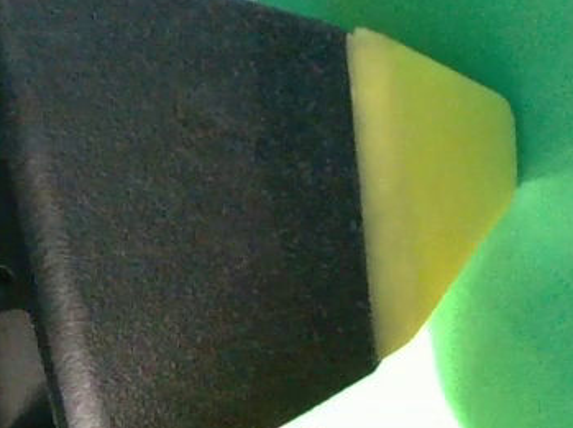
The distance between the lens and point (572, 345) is 3.8 in.
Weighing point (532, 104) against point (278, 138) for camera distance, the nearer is point (278, 138).
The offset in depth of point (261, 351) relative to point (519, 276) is -1.3 in.
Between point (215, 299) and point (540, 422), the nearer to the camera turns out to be point (215, 299).
